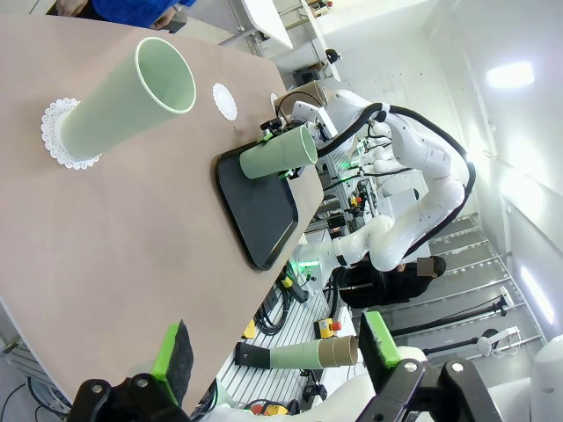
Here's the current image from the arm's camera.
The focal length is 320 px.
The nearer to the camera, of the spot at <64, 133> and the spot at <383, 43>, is the spot at <64, 133>.
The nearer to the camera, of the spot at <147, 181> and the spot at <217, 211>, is the spot at <147, 181>.
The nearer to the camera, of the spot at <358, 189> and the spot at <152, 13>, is the spot at <152, 13>.
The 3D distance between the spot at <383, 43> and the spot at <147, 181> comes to 502.3 cm.
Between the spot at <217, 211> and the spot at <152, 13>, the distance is 53.5 cm.
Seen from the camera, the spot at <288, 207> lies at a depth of 97.1 cm.
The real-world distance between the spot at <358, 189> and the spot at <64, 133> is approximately 291.4 cm.
